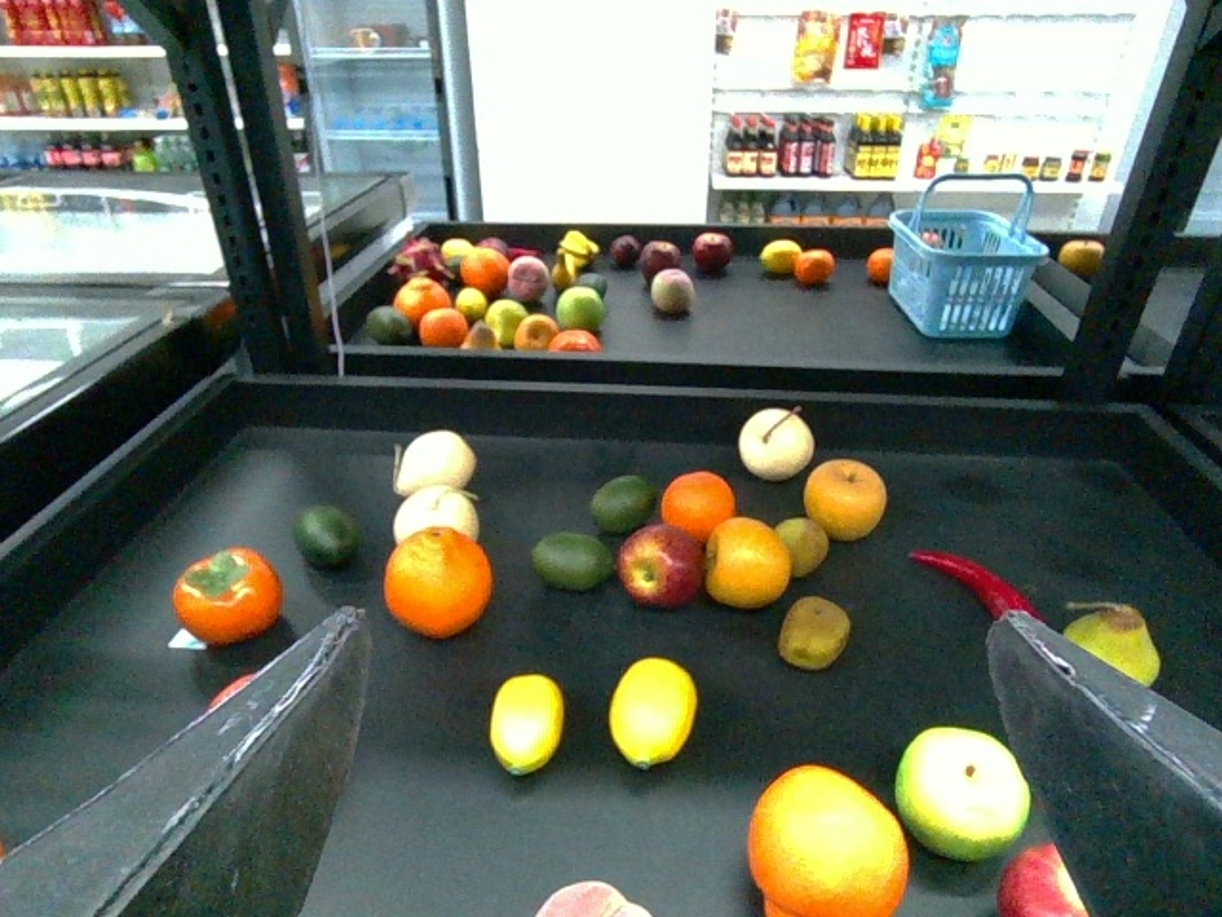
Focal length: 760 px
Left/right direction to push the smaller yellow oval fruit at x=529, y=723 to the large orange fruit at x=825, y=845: right.
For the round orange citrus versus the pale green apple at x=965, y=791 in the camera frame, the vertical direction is up.
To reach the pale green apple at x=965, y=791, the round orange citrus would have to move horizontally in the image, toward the right.
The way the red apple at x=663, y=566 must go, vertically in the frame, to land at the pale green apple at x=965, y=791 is down.
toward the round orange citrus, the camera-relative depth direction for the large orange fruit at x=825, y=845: farther
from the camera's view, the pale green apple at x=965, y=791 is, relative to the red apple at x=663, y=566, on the right.
